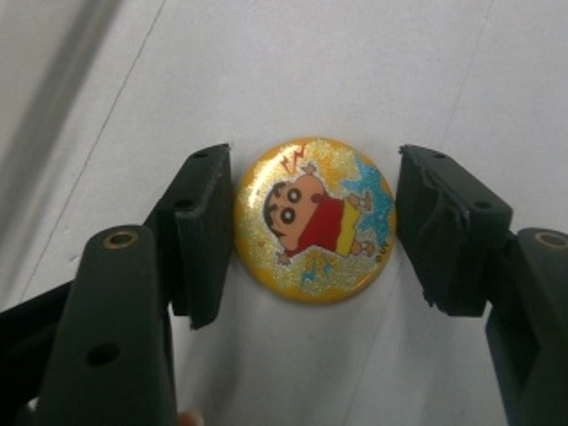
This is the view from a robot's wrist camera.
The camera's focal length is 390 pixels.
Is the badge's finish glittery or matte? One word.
Glittery
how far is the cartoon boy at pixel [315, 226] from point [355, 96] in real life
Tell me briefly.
Around 4.1 cm.
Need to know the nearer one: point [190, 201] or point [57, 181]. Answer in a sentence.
The nearer one is point [190, 201].
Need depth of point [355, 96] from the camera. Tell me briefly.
Depth: 11.1 cm.
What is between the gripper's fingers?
A round cartoon badge
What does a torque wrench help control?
How tightly a bolt is turned
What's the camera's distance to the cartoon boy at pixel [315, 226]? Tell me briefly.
Depth: 9.9 cm.
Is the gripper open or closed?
The gripper is partly open, with its fingers on either side of a round object.
